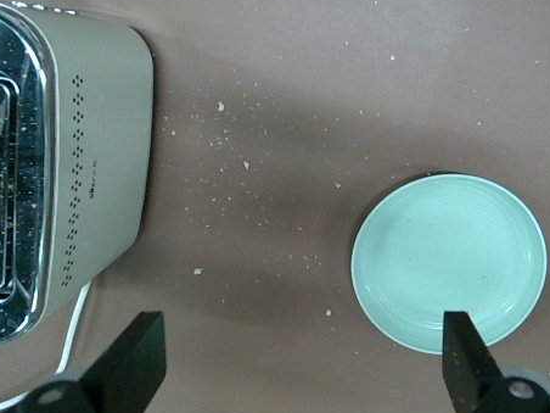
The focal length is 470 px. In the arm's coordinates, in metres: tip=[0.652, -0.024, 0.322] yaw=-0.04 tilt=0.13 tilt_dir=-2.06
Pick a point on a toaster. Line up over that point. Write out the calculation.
Toaster: pixel (48, 85)
Spot straight below the gripper: (343, 136)
Error right in the picture ~ -0.187 m
Error up in the picture ~ 0.072 m
Picture right, in the arm's axes = (cos(yaw), sin(yaw)) = (cos(-0.04), sin(-0.04)) = (0.999, -0.040)
Picture up, in the arm's axes = (-sin(yaw), cos(yaw)) = (0.040, 0.999)
Move = error right * picture right + error up * picture up = -0.187 * (0.999, -0.040) + 0.072 * (0.040, 0.999) = (-0.184, 0.079) m
New position = tip + move = (0.652, -0.024) + (-0.184, 0.079) = (0.468, 0.055) m
Distance to move = sqrt((-0.184)**2 + 0.079**2) = 0.200 m
Lined up before moving (within 0.02 m)? 0.200 >= 0.02, so no
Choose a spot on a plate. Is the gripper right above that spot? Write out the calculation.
Plate: pixel (450, 241)
Spot straight below the gripper: (343, 136)
Error right in the picture ~ 0.112 m
Error up in the picture ~ -0.113 m
Picture right, in the arm's axes = (cos(yaw), sin(yaw)) = (cos(-0.04), sin(-0.04)) = (0.999, -0.040)
Picture up, in the arm's axes = (-sin(yaw), cos(yaw)) = (0.040, 0.999)
Move = error right * picture right + error up * picture up = 0.112 * (0.999, -0.040) + (-0.113) * (0.040, 0.999) = (0.107, -0.117) m
New position = tip + move = (0.652, -0.024) + (0.107, -0.117) = (0.759, -0.141) m
Distance to move = sqrt(0.107**2 + (-0.117)**2) = 0.159 m
Lined up (within 0.02 m)? 0.159 >= 0.02, so no
